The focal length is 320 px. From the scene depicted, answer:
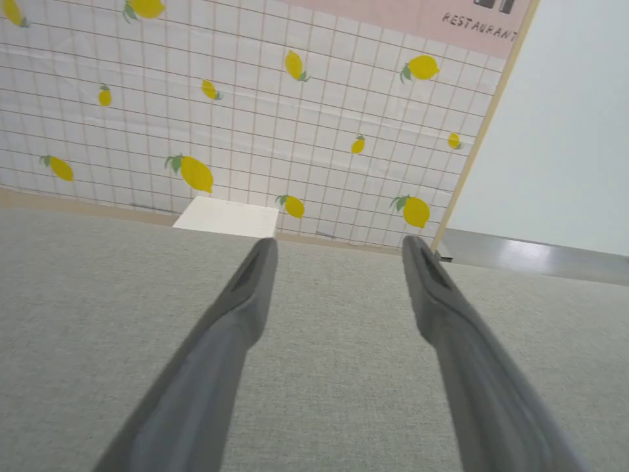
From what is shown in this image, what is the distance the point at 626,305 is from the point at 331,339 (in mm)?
400

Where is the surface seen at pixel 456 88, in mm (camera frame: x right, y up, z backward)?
(322, 338, -702)

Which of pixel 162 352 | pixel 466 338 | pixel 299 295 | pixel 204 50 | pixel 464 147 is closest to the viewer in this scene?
pixel 466 338

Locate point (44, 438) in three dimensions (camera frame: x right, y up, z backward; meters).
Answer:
(-0.137, -0.104, -0.165)

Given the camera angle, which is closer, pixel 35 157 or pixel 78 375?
pixel 78 375

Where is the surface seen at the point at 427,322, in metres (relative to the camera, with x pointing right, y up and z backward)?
(0.030, -0.023, -0.084)

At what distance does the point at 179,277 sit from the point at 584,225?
1354mm

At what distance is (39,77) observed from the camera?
0.692m

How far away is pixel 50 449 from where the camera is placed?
0.161m

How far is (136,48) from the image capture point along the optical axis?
664 millimetres

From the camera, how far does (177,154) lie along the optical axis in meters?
0.789

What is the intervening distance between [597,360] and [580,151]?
3.152 feet

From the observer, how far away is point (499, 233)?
1.106 meters

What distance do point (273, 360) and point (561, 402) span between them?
0.711 ft

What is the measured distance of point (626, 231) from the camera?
110.1cm

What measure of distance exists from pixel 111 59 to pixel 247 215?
1.443 feet

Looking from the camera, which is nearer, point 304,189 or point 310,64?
point 310,64

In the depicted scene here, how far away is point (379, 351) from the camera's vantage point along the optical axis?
0.806ft

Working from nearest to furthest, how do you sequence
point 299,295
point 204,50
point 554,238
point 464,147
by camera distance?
point 299,295 → point 204,50 → point 464,147 → point 554,238

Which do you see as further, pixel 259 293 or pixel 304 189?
pixel 304 189

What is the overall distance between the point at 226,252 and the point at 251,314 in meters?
0.258

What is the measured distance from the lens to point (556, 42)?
784 mm

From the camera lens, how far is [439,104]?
2.364 feet
